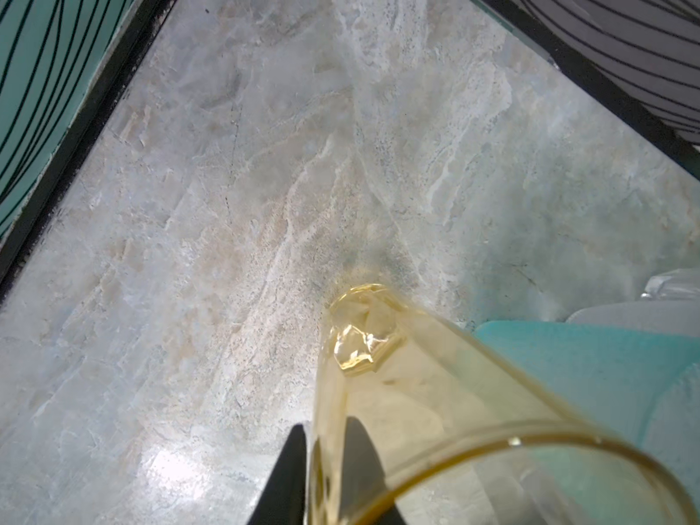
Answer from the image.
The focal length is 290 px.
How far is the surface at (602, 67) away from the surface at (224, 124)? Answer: About 30.5 centimetres.
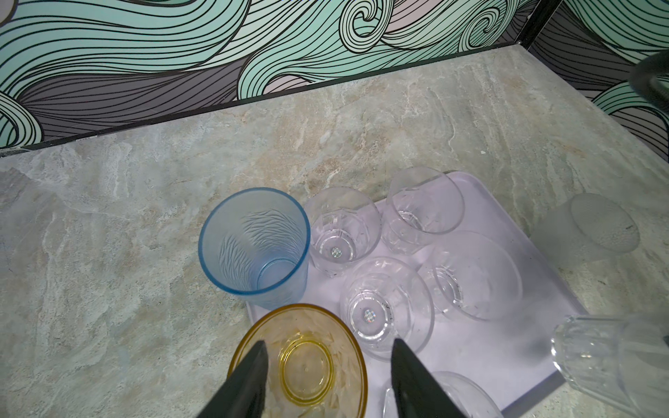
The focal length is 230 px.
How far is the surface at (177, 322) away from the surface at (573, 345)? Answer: About 41.9 centimetres.
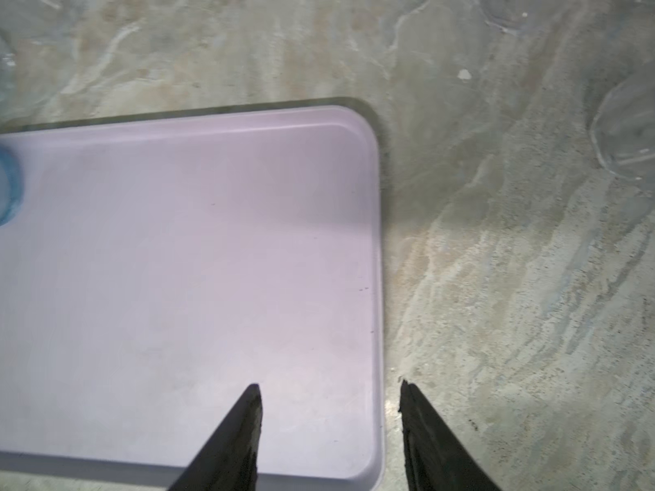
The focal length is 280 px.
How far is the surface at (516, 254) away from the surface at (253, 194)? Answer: About 19.6 centimetres.
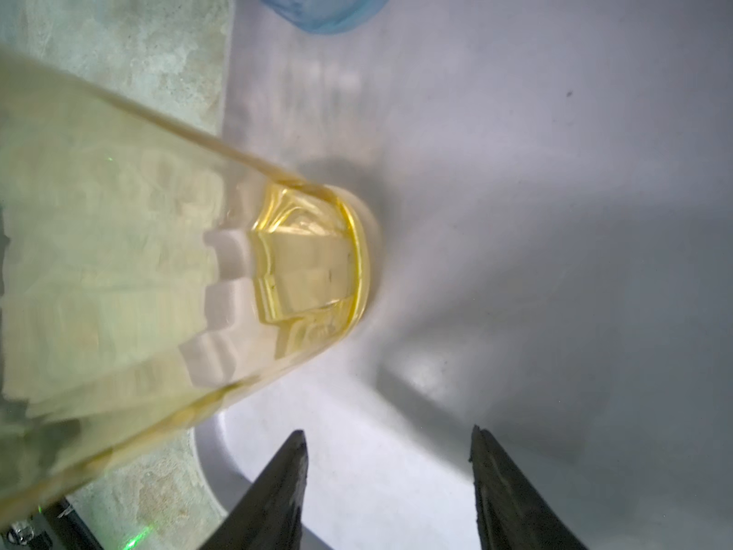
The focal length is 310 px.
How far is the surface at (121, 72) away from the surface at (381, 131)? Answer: About 18.2 centimetres.
